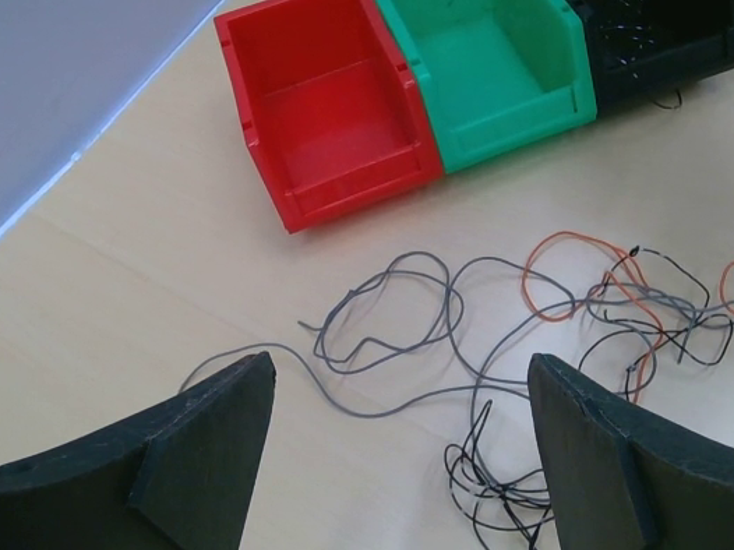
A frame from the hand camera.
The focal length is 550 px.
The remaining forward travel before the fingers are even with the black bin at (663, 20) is 39.0 centimetres.
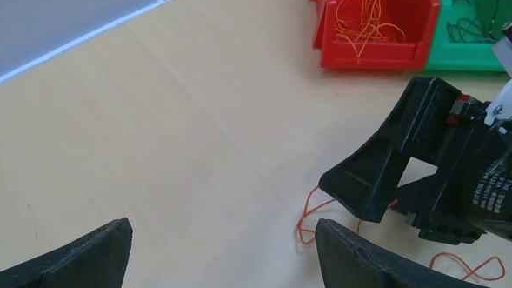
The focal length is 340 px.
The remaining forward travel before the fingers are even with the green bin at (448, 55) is 27.2 centimetres.
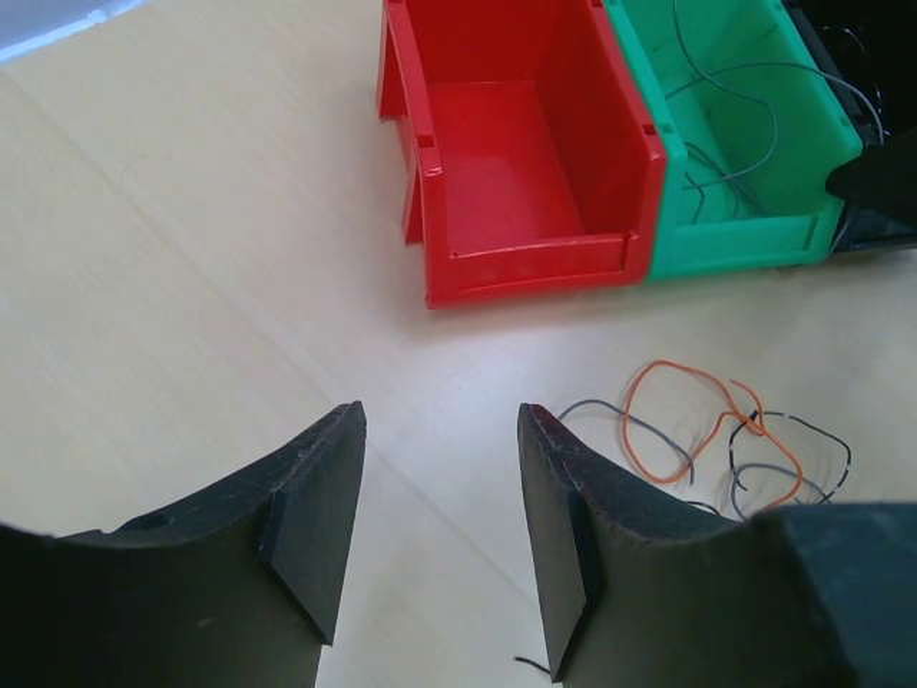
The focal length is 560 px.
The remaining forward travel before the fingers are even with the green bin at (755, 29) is 29.0 centimetres.
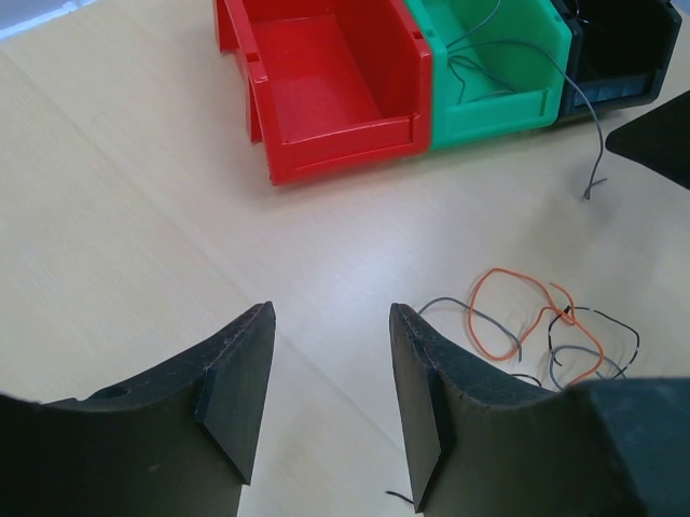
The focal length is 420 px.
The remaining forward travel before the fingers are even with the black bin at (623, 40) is 33.3 centimetres.
